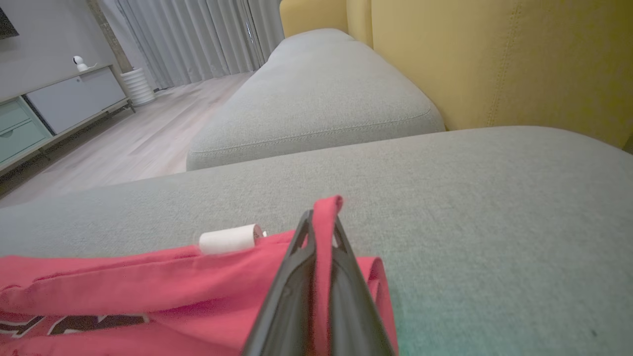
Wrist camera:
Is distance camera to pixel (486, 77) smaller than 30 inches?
yep
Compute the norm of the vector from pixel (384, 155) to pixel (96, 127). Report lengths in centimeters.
The estimated distance from pixel (96, 127) to pixel (384, 155) is 313.9 centimeters.
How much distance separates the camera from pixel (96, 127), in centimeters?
Along the camera's viewing axis, pixel (96, 127) is 234.8 centimeters out.
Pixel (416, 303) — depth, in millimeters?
Along the camera's viewing axis, pixel (416, 303) is 135 millimeters out.
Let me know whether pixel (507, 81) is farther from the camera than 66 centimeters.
nope
